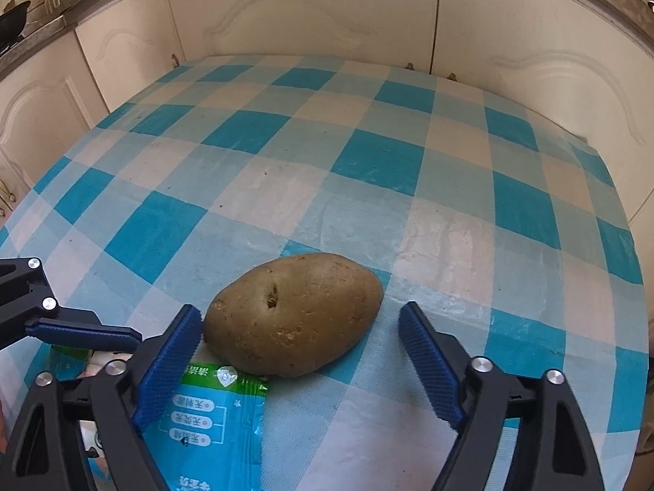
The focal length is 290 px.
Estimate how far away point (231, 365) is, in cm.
10.4
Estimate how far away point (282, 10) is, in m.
0.29
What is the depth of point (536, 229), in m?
0.14
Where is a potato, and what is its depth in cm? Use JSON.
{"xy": [294, 326], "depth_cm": 9.9}
